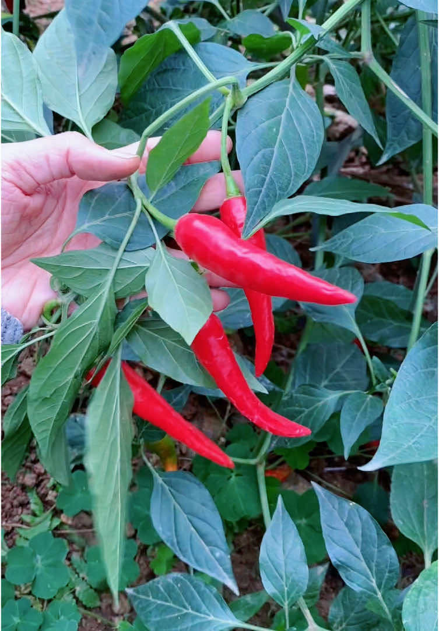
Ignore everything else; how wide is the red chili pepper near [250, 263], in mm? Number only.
21
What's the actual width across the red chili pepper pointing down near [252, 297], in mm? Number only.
15
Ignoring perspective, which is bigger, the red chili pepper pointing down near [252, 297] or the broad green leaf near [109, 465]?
broad green leaf
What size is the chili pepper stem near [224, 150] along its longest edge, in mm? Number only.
51
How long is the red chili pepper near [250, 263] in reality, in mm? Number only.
95
